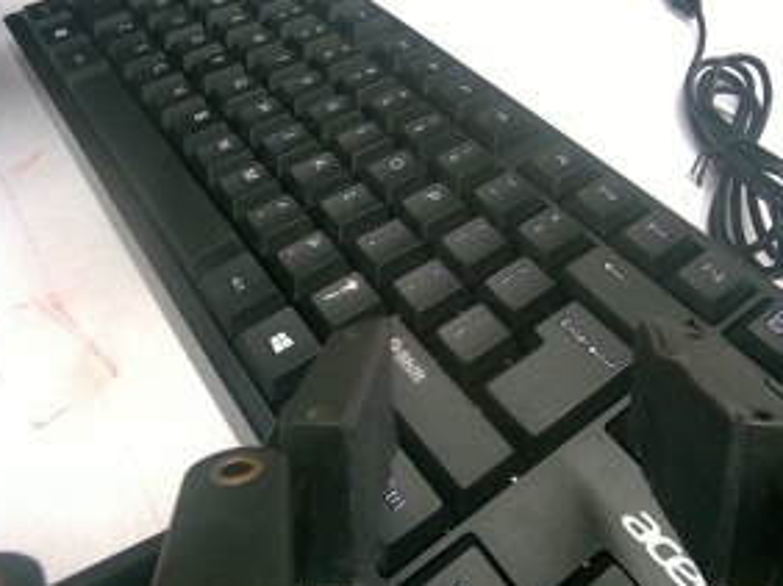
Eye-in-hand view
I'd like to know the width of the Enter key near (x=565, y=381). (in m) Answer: Around 0.020m
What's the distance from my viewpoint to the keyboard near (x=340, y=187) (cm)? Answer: Around 18.0cm
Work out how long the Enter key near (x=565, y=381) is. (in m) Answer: Around 0.035m
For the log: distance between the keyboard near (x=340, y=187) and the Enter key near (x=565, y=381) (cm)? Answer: Around 9.2cm
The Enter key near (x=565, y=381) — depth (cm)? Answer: Around 13.7cm
